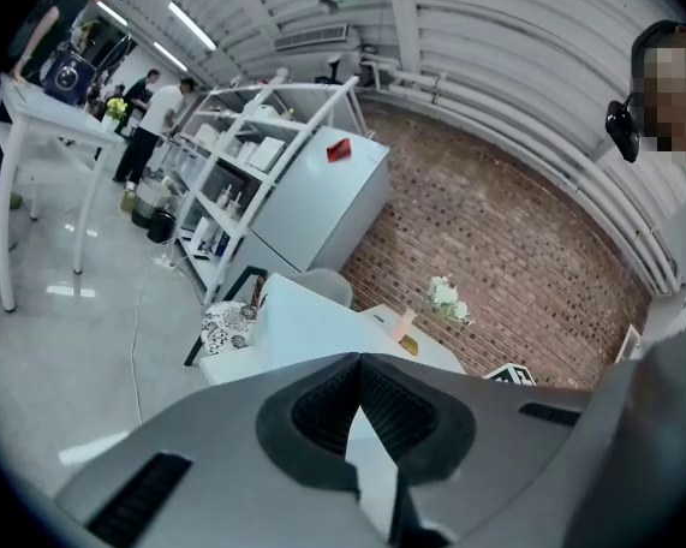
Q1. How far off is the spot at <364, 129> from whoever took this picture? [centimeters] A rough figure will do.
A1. approximately 134 cm

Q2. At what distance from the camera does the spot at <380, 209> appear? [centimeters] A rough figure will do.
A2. approximately 137 cm

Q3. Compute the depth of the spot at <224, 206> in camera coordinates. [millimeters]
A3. approximately 1339 mm

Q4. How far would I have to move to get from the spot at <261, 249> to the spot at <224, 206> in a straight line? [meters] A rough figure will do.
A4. approximately 0.70 m

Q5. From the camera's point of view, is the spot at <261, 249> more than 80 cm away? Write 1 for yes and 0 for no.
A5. 1

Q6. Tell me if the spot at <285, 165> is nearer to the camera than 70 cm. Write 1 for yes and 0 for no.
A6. 0

